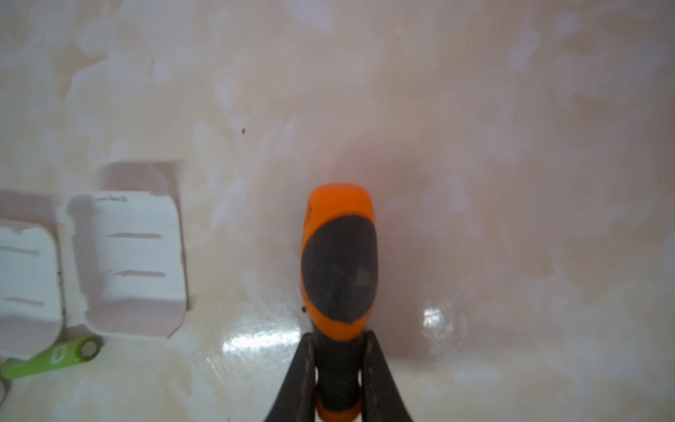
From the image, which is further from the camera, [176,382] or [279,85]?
[176,382]

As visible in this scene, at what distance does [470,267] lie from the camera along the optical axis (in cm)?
8.9

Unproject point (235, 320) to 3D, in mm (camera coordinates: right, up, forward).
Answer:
(-43, -44, 102)

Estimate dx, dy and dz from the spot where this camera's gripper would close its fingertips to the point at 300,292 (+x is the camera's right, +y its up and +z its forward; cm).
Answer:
(-1.3, 2.0, 0.3)

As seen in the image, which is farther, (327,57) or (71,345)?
(71,345)

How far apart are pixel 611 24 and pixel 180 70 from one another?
14.5 centimetres

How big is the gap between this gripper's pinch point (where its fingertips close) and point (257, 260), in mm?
44

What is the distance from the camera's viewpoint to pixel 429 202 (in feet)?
0.28

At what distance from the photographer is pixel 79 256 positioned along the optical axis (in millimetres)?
94

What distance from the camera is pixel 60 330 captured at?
10.9 centimetres

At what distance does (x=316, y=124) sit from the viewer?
8.7 centimetres

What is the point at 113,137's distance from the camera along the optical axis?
95 mm

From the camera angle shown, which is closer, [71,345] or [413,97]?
[413,97]

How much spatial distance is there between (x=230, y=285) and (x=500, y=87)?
122 millimetres

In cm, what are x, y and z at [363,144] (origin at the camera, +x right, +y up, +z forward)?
(1.0, 2.3, 8.6)

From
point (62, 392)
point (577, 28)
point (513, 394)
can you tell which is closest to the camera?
point (577, 28)

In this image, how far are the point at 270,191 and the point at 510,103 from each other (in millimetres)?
89

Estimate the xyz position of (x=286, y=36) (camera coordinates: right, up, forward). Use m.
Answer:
(-0.017, 0.058, 0.083)

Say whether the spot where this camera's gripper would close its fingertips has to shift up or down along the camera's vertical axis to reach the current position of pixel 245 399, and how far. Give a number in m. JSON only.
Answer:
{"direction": "down", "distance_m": 0.030}

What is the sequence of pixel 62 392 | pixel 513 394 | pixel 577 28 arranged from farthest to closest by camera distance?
pixel 62 392 > pixel 513 394 > pixel 577 28

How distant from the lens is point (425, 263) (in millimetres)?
90

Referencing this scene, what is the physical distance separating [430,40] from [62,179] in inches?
6.08

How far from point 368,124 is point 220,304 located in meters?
0.09

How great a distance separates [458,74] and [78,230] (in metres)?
0.15

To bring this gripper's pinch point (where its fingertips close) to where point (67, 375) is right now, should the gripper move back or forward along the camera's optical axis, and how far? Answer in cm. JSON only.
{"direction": "forward", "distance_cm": 2.2}

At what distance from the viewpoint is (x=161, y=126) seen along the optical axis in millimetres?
92

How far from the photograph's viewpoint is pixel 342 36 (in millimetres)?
81
